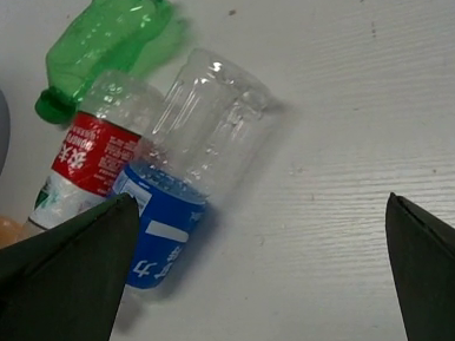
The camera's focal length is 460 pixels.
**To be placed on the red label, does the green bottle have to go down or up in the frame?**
down

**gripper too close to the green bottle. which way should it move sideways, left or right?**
right

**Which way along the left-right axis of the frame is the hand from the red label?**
right

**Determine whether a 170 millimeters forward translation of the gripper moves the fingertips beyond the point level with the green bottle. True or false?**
False.

